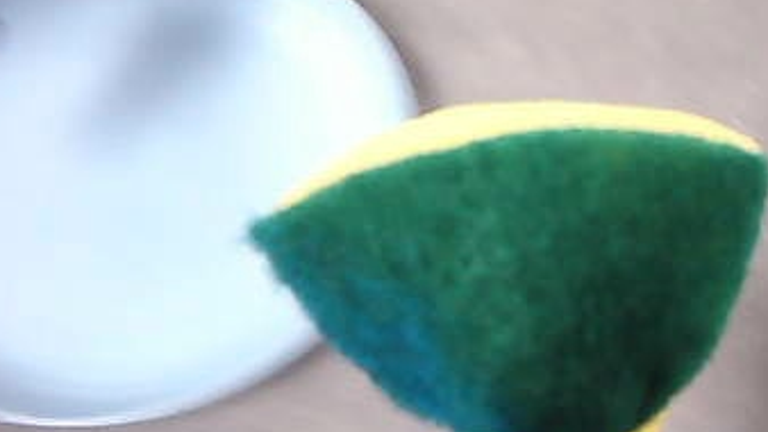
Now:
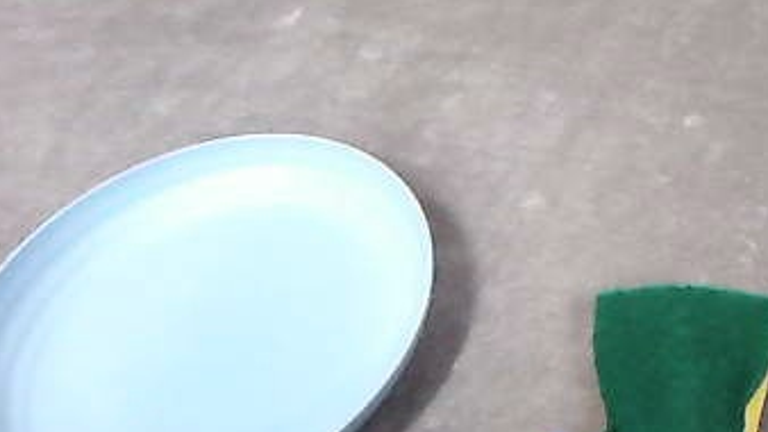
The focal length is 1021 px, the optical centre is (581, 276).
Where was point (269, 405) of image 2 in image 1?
[225, 274]
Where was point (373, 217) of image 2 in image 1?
[330, 54]
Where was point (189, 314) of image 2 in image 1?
[115, 152]
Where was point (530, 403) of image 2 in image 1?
hidden
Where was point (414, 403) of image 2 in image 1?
hidden
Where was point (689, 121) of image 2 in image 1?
out of view
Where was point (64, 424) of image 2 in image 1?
out of view
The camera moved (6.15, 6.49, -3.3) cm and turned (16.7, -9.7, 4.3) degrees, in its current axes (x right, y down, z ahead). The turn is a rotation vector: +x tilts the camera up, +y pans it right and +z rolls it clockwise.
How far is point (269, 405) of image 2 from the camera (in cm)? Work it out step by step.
In image 1: (225, 274)
Lens distortion: small
With the camera's turn undone = (225, 274) rotated by (-16.7, 9.7, -4.3) degrees = (411, 595)
Parallax in y = 595 - 405 = 190 px
Pixels from centre = 595 - 276 = 319 px
Depth = (focal length · move down - pixels from centre · move ahead) / parallax = (1021 · 6.49 - 319 · (-3.3)) / 190 = (6626.29 - (-1052.7)) / 190 = 7678.99 / 190 = 40.4 cm
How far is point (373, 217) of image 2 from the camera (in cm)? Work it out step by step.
In image 1: (330, 54)
Lens distortion: small
With the camera's turn undone = (330, 54) rotated by (-16.7, 9.7, -4.3) degrees = (507, 370)
Parallax in y = 370 - 217 = 153 px
Pixels from centre = 370 - 276 = 94 px
Depth = (focal length · move down - pixels from centre · move ahead) / parallax = (1021 · 6.49 - 94 · (-3.3)) / 153 = (6626.29 - (-310.2)) / 153 = 6936.49 / 153 = 45.3 cm
